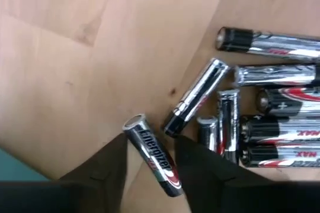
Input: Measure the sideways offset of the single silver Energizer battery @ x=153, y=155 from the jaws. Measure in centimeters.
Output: Left: 0.2 cm
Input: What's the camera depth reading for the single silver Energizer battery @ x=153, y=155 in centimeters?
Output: Approx. 9.5 cm
